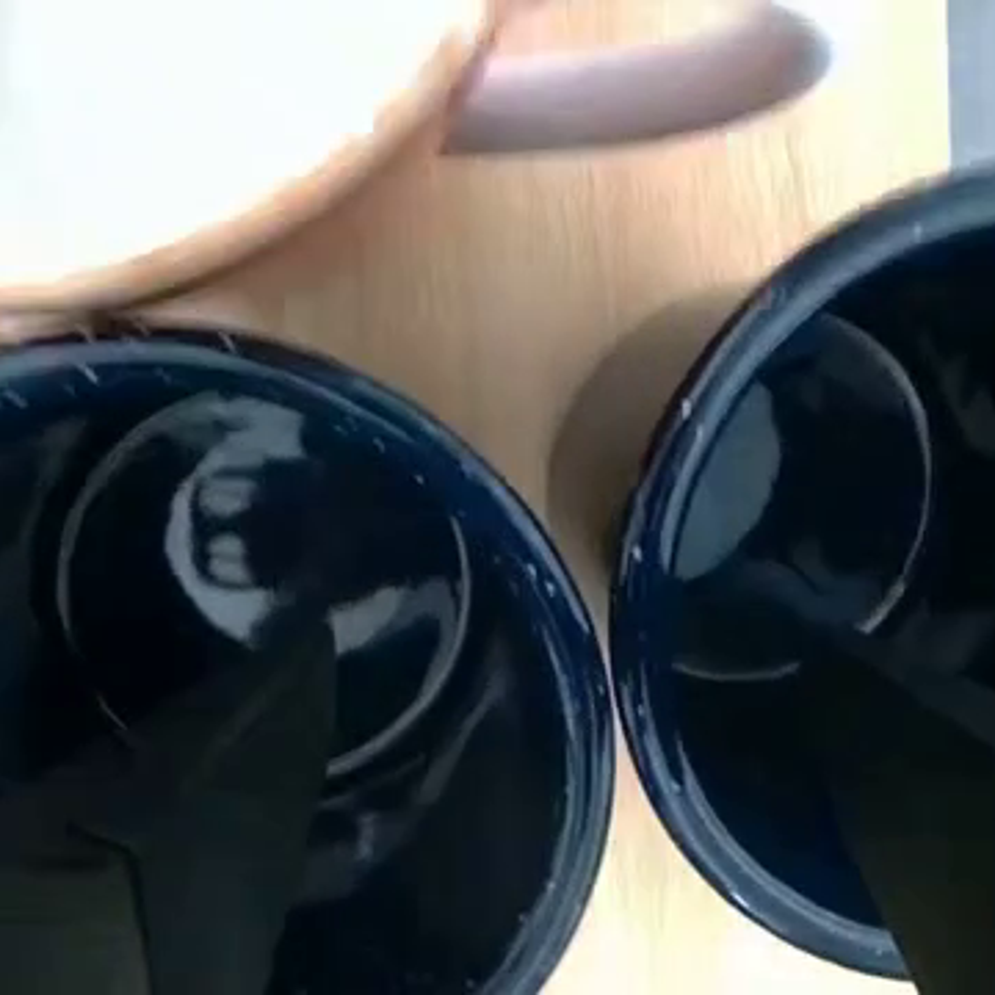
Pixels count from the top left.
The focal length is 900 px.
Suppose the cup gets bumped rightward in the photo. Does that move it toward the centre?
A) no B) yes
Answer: B) yes
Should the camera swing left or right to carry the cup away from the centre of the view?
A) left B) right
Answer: B) right
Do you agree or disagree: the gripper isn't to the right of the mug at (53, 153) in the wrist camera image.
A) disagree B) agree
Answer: A) disagree
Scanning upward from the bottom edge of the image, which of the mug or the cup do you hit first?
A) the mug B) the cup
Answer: B) the cup
